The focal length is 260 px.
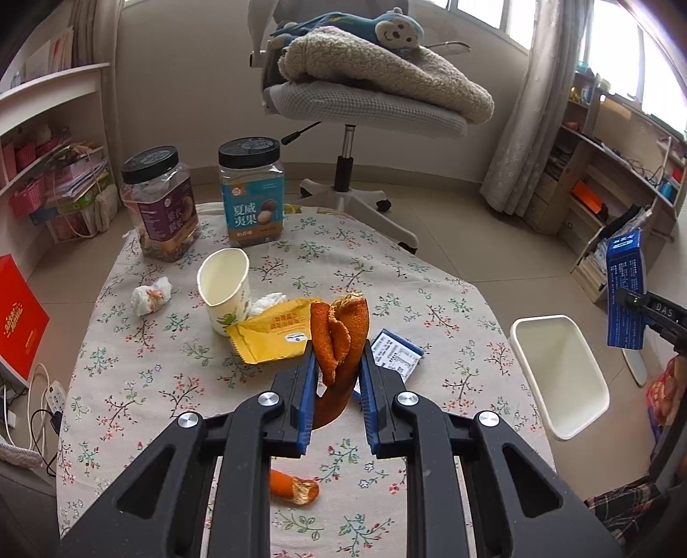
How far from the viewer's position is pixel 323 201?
2.659 feet

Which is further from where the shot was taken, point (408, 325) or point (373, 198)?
point (373, 198)

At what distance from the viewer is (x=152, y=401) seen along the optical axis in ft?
0.701

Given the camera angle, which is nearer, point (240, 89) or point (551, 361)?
point (551, 361)

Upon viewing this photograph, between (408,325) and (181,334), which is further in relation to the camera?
(408,325)

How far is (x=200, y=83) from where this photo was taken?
78.1 centimetres

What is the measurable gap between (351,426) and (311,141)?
1.218 metres

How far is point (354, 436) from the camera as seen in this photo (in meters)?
0.228

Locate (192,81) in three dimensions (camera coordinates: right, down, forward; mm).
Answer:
(-629, -877, 757)

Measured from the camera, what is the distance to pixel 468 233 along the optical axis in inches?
42.56

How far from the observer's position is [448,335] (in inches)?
13.05

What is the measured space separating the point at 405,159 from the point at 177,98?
1177 millimetres

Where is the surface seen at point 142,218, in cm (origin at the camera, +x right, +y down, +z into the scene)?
(-28.7, -9.7, 30.2)

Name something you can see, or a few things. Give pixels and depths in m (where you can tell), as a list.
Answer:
- paper cup (226, 287): 0.256 m
- flowered table (142, 386): 0.222 m
- curled orange peel (338, 338): 0.106 m
- office chair (365, 102): 0.392 m
- white bin (563, 378)
- yellow packet (275, 330): 0.274 m

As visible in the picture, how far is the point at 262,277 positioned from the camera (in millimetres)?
361

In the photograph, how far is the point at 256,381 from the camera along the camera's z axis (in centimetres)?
25.8

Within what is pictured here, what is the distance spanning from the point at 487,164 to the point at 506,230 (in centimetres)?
47.6

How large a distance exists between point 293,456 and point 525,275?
1.197 meters
